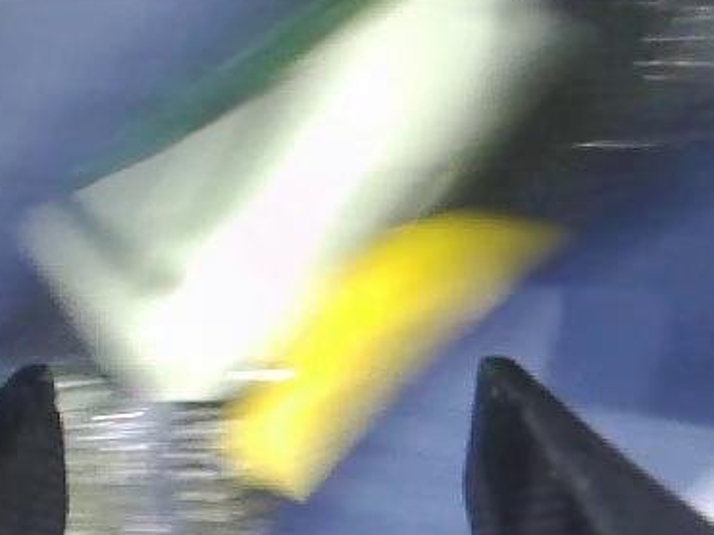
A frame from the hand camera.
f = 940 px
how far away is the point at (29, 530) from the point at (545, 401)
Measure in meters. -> 0.06
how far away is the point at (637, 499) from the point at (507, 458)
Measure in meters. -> 0.02
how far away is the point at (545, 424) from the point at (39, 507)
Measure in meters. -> 0.06
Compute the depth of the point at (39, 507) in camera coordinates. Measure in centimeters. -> 11
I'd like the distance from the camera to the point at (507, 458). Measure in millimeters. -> 105
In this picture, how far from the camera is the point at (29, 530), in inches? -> 4
